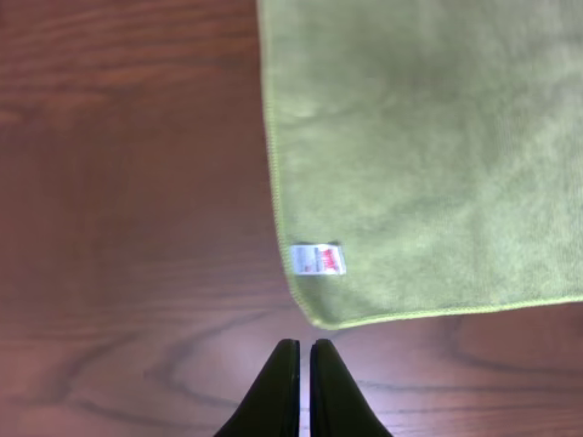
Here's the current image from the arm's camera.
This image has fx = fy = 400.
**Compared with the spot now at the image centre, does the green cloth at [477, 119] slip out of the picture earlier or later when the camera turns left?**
earlier

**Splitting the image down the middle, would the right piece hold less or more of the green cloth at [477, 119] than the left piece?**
more

